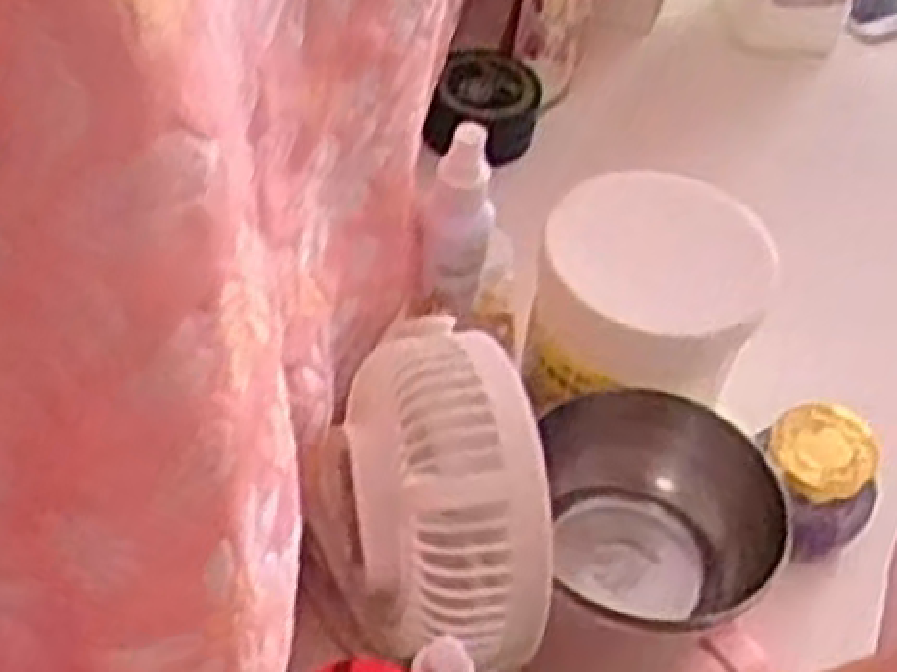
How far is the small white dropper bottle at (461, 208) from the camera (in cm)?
73.5
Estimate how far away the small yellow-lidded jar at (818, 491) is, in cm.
75.4
